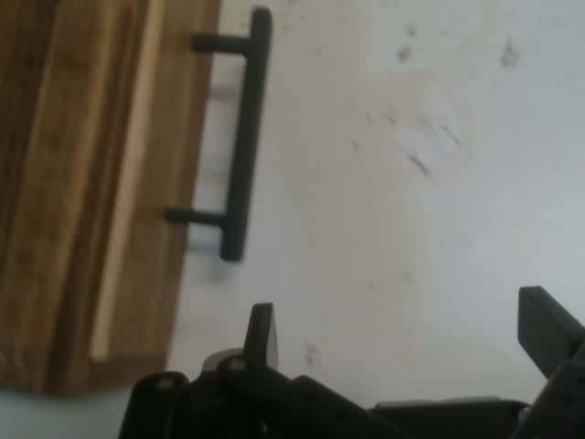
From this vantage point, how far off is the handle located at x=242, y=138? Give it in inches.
15.3

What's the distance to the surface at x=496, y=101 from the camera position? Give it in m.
0.428

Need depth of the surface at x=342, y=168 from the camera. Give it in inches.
17.0

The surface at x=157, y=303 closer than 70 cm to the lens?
yes

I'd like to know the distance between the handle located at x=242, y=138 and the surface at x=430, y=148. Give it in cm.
14.7

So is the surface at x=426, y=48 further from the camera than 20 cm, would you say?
yes

